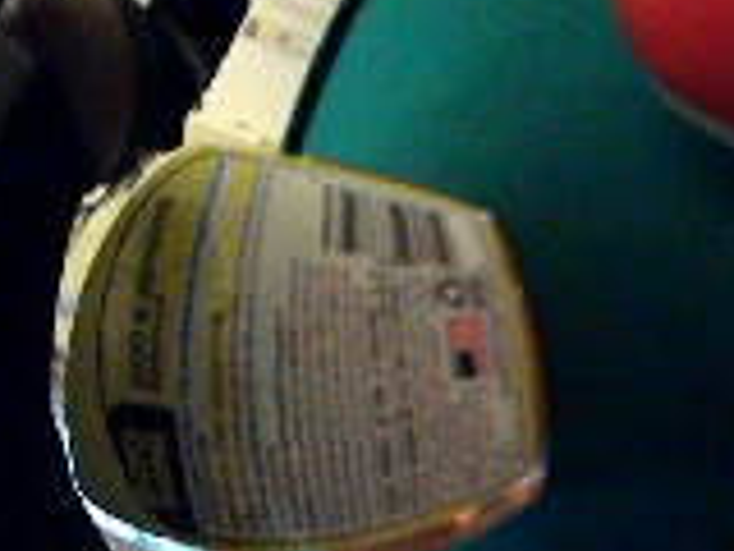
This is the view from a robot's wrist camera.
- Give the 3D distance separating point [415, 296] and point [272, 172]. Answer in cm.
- 4.1 centimeters
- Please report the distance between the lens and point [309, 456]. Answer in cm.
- 5.6 centimeters
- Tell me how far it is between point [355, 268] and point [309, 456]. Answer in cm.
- 3.5 centimeters
